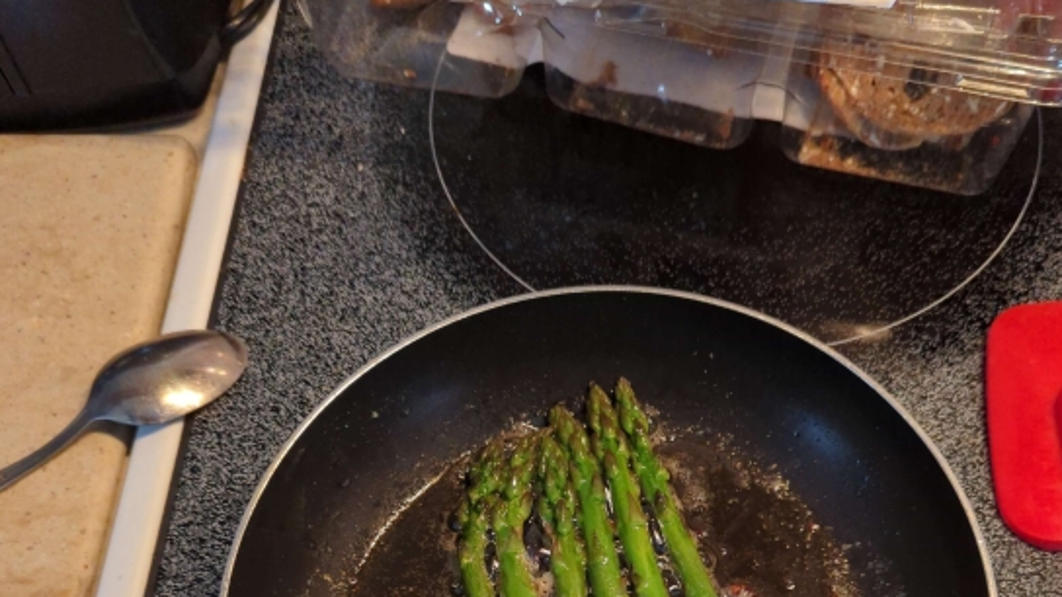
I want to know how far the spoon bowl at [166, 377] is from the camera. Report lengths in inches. 21.9
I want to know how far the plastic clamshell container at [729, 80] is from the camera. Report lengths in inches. 23.7
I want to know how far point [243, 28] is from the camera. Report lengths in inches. 25.2
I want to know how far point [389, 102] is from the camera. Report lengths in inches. 25.0
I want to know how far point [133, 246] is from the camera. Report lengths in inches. 23.2
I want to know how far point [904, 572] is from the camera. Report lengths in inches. 21.0
